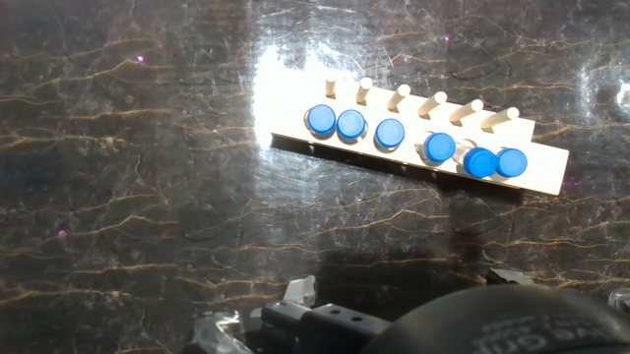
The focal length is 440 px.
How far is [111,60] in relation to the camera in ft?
1.38

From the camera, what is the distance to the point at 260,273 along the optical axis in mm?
425

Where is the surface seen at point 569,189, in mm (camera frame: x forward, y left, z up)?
(422, -234, -9)

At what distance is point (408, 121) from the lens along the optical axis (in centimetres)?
34.0

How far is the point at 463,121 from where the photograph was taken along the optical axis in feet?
1.33

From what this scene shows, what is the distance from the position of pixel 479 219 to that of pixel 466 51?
0.522ft

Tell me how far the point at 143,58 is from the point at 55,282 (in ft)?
0.75

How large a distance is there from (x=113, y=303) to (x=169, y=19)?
0.28 meters

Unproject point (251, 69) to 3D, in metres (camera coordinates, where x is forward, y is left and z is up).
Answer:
(0.422, 0.066, 0.105)

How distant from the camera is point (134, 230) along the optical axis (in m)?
0.43

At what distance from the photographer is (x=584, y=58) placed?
1.375ft

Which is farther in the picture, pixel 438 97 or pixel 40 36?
pixel 40 36

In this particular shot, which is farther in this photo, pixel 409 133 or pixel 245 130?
pixel 245 130

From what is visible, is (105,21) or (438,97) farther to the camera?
(105,21)

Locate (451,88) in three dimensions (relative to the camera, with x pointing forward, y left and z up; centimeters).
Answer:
(42.0, -12.2, 8.6)

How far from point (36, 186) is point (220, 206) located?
174 mm

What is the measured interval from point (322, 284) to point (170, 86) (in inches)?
9.33

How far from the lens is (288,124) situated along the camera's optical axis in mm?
339

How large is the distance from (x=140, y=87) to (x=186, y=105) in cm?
4.7

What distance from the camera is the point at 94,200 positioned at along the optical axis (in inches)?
16.74

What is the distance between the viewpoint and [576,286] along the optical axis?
16.74 inches
